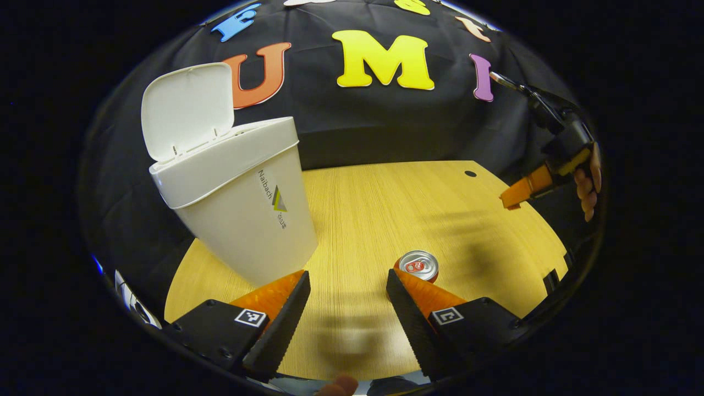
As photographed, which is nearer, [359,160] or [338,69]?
[338,69]

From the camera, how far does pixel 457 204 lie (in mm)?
434

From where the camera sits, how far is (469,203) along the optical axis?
1.430 feet

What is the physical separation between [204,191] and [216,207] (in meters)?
0.023

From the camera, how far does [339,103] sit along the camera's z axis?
1.513ft

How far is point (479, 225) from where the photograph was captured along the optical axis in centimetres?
36.4

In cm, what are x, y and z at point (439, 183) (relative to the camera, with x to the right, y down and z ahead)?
(28.9, -7.0, 52.1)

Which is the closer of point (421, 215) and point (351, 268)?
point (351, 268)

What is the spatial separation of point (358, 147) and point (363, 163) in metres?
0.080

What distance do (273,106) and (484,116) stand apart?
0.811 metres

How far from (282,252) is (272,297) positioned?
0.152m

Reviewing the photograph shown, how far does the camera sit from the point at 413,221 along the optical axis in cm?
39.2

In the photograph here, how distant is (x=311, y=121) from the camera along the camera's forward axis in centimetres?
48.9

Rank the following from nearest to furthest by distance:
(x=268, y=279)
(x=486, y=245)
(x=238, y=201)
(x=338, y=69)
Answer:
(x=238, y=201)
(x=268, y=279)
(x=486, y=245)
(x=338, y=69)

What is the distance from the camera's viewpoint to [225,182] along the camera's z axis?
0.421 ft

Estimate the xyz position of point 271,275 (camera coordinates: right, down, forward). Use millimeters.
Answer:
(-117, 124, 222)

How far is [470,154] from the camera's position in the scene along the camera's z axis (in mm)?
622

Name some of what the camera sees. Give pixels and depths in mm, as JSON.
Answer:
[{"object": "white desktop bin", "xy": [236, 214], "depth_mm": 151}, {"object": "red pop can", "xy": [418, 264], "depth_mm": 190}, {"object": "table", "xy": [385, 220], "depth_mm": 405}]
